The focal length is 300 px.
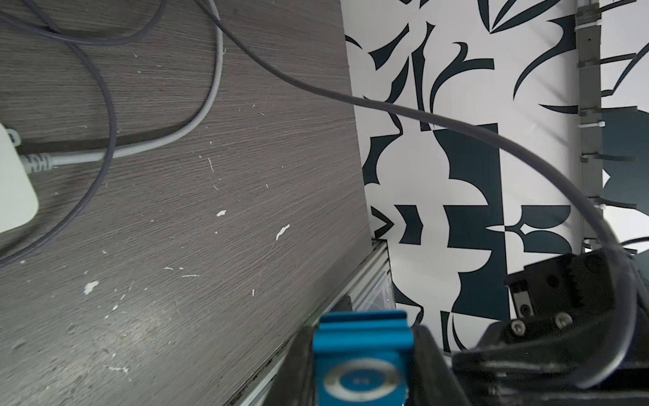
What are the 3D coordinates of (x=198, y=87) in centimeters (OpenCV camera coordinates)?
(-14.5, -12.9, 36.5)

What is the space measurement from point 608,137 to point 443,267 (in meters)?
0.42

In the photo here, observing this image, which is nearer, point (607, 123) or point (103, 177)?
point (103, 177)

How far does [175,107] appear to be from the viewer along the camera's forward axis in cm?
34.4

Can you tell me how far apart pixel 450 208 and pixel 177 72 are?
590mm

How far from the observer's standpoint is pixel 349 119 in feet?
2.18

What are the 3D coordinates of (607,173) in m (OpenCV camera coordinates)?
(0.521, -0.049, 0.502)

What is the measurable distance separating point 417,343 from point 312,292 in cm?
48.6

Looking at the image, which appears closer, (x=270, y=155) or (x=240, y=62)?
(x=240, y=62)

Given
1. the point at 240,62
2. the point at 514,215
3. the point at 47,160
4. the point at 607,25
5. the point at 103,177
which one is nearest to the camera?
the point at 47,160

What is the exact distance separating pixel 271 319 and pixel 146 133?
290 millimetres

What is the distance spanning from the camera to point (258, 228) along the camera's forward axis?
17.71 inches

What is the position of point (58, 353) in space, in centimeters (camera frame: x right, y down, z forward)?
(-20.7, 10.9, 27.8)

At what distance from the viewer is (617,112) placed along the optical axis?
46.7 cm

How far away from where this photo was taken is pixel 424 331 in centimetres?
8.9

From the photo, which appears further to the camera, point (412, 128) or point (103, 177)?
point (412, 128)

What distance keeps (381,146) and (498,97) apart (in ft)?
0.91

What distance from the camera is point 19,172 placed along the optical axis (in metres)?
0.23

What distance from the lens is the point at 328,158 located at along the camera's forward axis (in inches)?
23.32

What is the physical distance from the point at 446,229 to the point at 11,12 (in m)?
0.73

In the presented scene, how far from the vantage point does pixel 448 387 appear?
6.9 centimetres

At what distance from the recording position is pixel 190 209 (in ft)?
1.19

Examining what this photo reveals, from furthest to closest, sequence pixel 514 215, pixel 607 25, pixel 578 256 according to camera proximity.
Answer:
1. pixel 514 215
2. pixel 607 25
3. pixel 578 256
